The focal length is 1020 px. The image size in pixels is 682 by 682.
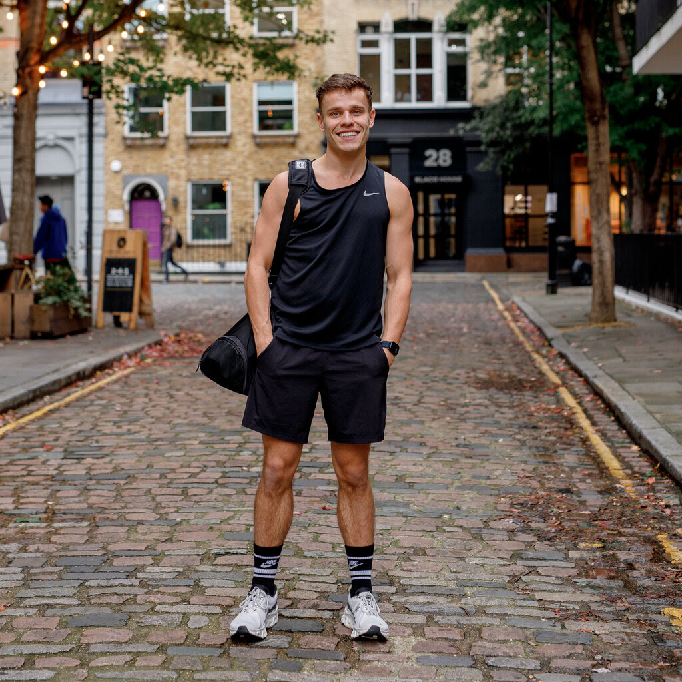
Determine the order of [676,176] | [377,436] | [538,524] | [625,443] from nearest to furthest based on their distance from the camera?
[377,436], [538,524], [625,443], [676,176]

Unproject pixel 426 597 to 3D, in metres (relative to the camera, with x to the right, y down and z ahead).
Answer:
(0.36, 1.07, 4.25)

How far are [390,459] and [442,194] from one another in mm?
28049

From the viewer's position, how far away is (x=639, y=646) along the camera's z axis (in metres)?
3.69

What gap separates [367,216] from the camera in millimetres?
3729

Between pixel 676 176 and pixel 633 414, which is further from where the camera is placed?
pixel 676 176

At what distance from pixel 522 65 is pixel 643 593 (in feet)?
89.4

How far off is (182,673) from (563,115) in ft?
85.6

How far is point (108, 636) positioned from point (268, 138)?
3222 cm

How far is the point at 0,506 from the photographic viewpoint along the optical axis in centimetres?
576

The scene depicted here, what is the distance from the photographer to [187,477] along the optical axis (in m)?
6.45

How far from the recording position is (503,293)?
23.7 m

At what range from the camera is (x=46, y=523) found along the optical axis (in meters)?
5.42

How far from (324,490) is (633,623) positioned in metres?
2.53

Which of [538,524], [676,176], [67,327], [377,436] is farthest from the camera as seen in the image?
[676,176]

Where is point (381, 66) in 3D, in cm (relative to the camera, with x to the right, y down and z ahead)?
(137, -935, 3462)

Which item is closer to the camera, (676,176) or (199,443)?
(199,443)

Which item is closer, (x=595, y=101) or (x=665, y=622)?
(x=665, y=622)

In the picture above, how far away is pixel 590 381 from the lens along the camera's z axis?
395 inches

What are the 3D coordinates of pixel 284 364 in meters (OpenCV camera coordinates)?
(-0.21, 0.09, 3.76)

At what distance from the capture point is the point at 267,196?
376cm

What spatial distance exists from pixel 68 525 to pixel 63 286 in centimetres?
905

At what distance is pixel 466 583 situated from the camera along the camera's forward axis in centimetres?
444
